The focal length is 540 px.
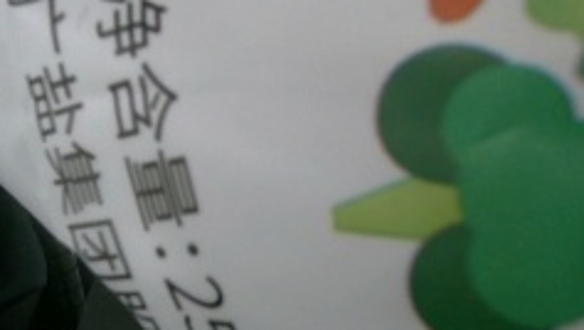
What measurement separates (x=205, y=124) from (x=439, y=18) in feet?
0.080

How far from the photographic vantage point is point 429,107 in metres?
0.047

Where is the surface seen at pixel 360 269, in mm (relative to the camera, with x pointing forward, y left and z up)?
(51, -7, -10)

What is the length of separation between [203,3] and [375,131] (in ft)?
0.070

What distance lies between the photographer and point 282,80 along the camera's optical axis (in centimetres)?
5.1

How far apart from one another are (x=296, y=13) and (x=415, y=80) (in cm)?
1.3

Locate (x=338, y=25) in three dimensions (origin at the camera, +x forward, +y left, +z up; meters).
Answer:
(0.049, -0.004, 0.013)

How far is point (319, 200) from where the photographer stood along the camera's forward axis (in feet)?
0.168

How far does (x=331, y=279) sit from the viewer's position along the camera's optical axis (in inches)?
2.08

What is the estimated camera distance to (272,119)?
0.171 feet

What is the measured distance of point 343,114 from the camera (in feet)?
0.163

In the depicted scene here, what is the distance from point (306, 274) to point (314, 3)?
2.6 cm

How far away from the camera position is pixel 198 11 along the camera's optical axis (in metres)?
0.053

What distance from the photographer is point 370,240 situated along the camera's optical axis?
50 millimetres

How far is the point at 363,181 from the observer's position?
1.97 inches

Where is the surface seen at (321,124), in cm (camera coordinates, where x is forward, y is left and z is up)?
(5.1, -0.3, 0.4)
